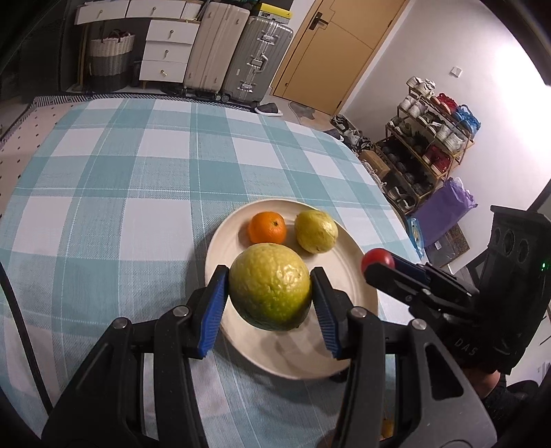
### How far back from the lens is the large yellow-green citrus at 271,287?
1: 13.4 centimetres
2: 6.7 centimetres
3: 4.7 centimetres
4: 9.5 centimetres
4

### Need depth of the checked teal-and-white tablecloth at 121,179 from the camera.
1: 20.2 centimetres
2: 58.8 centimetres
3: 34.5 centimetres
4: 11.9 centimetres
1

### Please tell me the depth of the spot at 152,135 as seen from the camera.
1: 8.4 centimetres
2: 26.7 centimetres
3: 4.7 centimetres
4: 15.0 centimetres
2

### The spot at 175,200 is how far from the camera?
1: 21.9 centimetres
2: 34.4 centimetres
1

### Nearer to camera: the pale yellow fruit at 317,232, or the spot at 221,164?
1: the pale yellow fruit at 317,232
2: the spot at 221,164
1

